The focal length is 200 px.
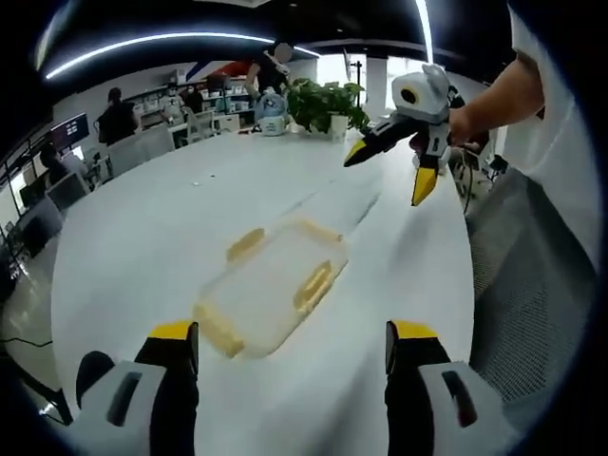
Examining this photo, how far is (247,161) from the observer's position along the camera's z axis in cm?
57.3

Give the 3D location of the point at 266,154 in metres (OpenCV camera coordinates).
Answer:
(-0.111, -0.248, 0.621)

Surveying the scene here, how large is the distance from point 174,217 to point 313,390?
35.9 centimetres

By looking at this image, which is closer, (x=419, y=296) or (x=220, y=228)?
(x=419, y=296)

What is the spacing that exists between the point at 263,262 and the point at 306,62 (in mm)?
6781

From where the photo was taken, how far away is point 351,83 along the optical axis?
0.71m

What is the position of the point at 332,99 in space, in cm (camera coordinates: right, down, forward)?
(13.3, -53.5, 69.0)

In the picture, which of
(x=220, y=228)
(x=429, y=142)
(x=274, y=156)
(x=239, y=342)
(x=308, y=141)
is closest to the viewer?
(x=239, y=342)

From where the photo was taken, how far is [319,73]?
14.969 feet

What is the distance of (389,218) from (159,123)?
5.56 m

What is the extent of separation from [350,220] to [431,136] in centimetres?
18.6

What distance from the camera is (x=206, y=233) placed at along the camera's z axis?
11.50 inches

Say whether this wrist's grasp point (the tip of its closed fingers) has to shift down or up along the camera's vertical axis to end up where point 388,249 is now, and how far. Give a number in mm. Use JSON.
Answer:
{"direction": "up", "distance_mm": 23}

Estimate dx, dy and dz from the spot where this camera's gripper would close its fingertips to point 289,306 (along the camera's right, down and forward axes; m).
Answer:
(-0.009, 0.027, 0.072)

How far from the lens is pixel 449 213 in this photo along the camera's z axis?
35.0cm

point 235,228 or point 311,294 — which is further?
point 235,228

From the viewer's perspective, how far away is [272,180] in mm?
449

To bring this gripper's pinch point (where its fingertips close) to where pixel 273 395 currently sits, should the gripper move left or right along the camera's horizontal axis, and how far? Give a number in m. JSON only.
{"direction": "left", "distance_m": 0.020}

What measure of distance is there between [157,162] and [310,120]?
27.77 inches

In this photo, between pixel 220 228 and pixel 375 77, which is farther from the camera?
pixel 375 77

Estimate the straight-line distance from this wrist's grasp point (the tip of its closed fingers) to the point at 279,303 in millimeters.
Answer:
81

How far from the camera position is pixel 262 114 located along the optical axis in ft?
2.77

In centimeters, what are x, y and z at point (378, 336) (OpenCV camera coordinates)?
(7.6, 10.3, 16.5)

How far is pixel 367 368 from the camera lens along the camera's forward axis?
0.14 meters

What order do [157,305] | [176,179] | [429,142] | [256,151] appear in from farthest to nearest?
1. [256,151]
2. [176,179]
3. [429,142]
4. [157,305]

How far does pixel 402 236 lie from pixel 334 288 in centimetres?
15.3

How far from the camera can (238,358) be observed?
148mm
